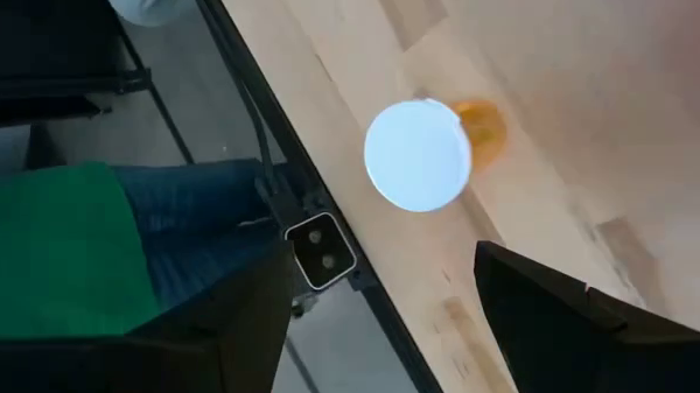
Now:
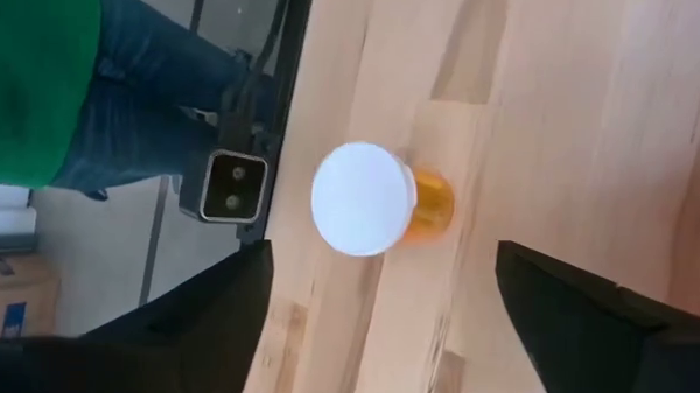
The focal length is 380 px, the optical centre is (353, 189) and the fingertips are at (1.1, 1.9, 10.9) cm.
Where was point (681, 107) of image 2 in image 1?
out of view
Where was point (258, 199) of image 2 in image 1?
[347, 247]
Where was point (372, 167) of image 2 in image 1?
[404, 120]
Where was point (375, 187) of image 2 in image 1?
[419, 134]
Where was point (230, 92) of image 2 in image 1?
[260, 182]
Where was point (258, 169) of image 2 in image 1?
[327, 222]
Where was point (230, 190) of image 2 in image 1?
[319, 254]
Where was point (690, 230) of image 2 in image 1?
out of view
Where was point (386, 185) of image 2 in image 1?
[426, 124]
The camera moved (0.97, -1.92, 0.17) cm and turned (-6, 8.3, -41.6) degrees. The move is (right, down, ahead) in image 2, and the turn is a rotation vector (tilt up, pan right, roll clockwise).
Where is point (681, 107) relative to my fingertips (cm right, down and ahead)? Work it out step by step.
In image 1: out of view, so can't triangulate
Depth ≈ 15.0 cm
Right of the camera ≈ 13.1 cm
Down from the camera ≈ -3.3 cm
From the fingertips = (right, down, depth) − fingertips = (13.1, -3.3, 15.0) − (1.1, 1.9, 10.9) = (12.0, -5.2, 4.1) cm
Is that point where the fingertips would close? no
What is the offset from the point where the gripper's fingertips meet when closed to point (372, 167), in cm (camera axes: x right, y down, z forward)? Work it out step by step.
In image 1: (404, 120)
Lens distortion: small
With the camera's turn undone = (404, 120) rotated by (6, -8.3, 41.6) degrees = (400, 116)
Shift in y = 116 − 167 = -51 px
Pixels from centre = 116 − 189 = -73 px
Depth = (focal length × move down − pixels from centre × move ahead) / shift = (380 × (-1.92) − (-73) × 0.17) / (-51) = (-729.6 − (-12.41)) / (-51) = -717.19 / (-51) = 14.1 cm
Right of the camera = (x − centre x) × depth / focal length = (372 − 353) × 14.1 / 380 = 0.7 cm
Down from the camera = (y − centre y) × depth / focal length = (167 − 189) × 14.1 / 380 = -0.8 cm
From the fingertips = (right, down, depth) − fingertips = (0.7, -0.8, 14.1) − (1.1, 1.9, 10.9) = (-0.4, -2.7, 3.2) cm
Is that point where the fingertips would close? no
